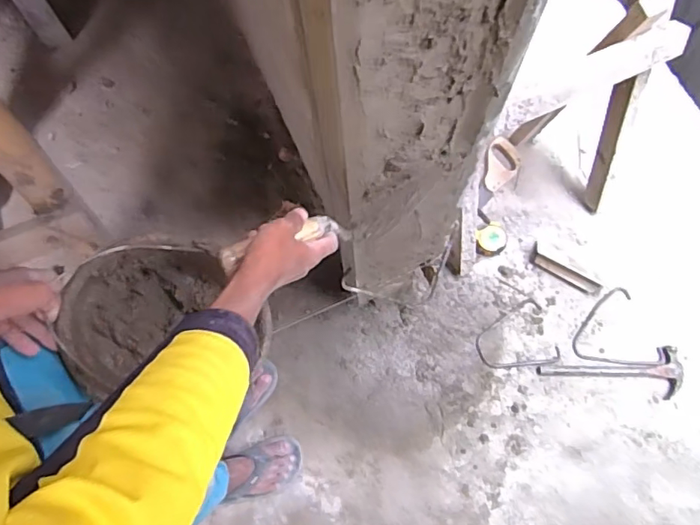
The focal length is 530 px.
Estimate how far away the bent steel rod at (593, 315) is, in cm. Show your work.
Edge pixels: (576, 356), (660, 356)
Physical span ≈ 20.6 cm
Apparent span = 660 - 576 = 84 px
Depth = focal length * physical span / apparent span = 530 * 20.6 / 84 = 130.0 cm
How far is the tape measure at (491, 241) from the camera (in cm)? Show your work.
Edge pixels: (491, 222), (491, 256)
Physical span ≈ 8.8 cm
Apparent span = 256 - 222 = 34 px
Depth = focal length * physical span / apparent span = 530 * 8.8 / 34 = 137.2 cm
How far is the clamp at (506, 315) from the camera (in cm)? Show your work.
Edge pixels: (475, 338), (540, 309)
Physical span ≈ 17.6 cm
Apparent span = sqrt((540 - 475)^2 + (338 - 309)^2) = 71 px
Depth = focal length * physical span / apparent span = 530 * 17.6 / 71 = 131.4 cm
